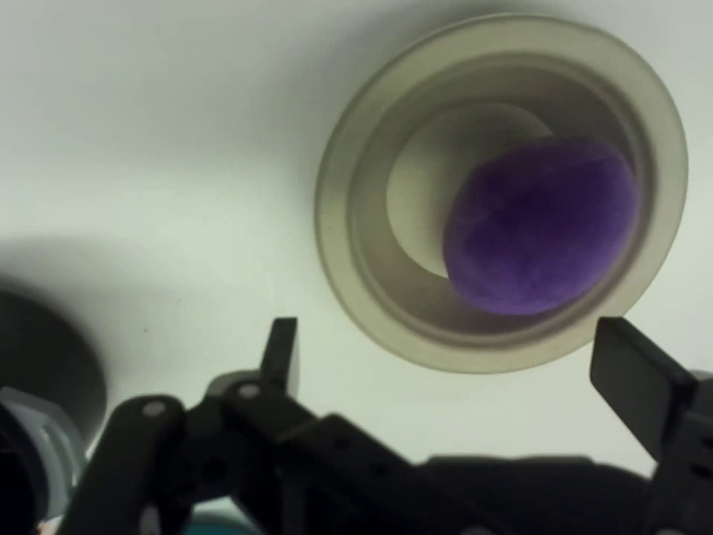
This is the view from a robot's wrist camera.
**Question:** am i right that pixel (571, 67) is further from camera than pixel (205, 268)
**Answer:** no

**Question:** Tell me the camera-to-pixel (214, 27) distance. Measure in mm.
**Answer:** 234

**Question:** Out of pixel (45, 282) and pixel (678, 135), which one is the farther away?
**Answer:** pixel (45, 282)

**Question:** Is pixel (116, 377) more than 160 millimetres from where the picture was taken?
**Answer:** yes

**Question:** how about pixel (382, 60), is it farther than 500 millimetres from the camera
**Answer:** no

